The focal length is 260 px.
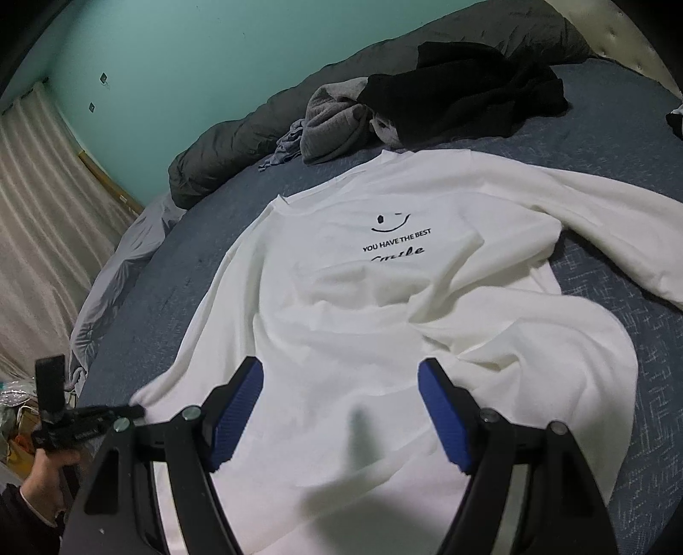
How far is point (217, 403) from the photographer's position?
80mm

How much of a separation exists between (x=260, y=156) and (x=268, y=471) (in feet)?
3.243

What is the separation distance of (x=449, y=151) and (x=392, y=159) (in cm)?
9.8

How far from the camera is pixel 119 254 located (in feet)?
3.153

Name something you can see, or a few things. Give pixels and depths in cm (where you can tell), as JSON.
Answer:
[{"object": "blue bedspread", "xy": [605, 127]}, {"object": "black garment", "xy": [465, 94], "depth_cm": 27.6}, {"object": "grey knit garment", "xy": [333, 124], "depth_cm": 40.5}, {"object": "dark grey duvet roll", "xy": [239, 144], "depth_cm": 83.0}]

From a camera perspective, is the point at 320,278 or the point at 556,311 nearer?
the point at 556,311

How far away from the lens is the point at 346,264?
0.702ft

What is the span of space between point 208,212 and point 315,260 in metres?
0.723

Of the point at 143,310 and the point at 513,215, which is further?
the point at 143,310

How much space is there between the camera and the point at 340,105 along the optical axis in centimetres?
38.9

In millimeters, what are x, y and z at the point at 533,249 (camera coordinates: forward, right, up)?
(139, 126, 29)

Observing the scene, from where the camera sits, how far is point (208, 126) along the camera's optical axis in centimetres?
103.8

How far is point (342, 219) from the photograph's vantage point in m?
0.286

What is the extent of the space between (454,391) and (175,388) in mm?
309

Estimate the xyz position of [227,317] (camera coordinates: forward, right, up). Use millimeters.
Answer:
(278, -132, -28)

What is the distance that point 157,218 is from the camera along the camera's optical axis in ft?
3.515

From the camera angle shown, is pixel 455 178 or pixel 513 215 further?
pixel 455 178

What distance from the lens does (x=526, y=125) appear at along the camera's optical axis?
25.8cm
